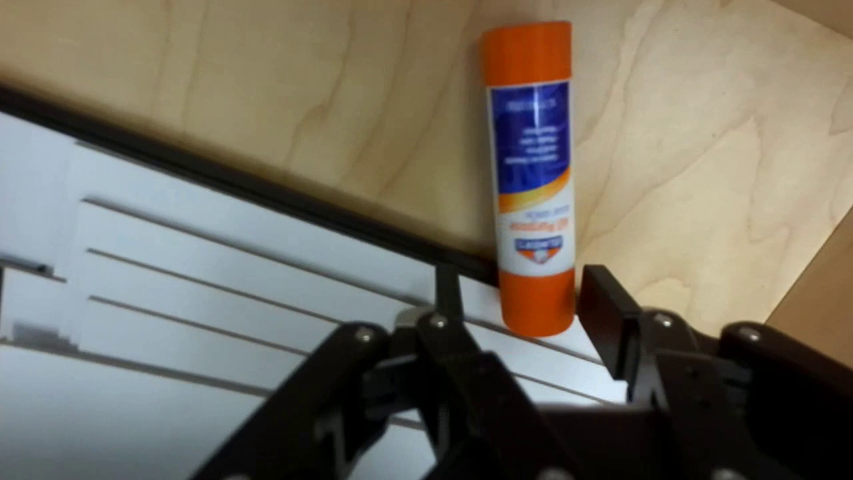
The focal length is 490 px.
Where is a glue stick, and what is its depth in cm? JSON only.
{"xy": [533, 176], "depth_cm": 15.0}
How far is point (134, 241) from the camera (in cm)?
16.2
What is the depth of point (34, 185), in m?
0.158
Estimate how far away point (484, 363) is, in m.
0.100
